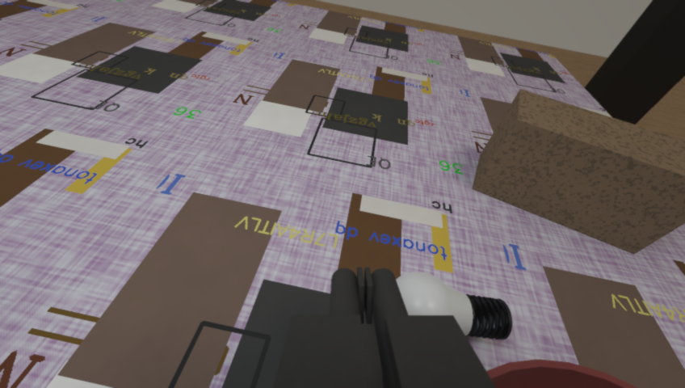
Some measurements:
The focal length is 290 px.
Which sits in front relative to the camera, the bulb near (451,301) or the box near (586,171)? The bulb
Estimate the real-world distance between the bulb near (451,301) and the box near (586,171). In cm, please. 18 cm
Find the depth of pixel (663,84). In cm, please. 177 cm
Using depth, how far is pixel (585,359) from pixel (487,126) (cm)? 30 cm
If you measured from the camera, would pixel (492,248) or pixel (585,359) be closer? Pixel (585,359)
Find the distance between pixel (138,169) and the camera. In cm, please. 27 cm
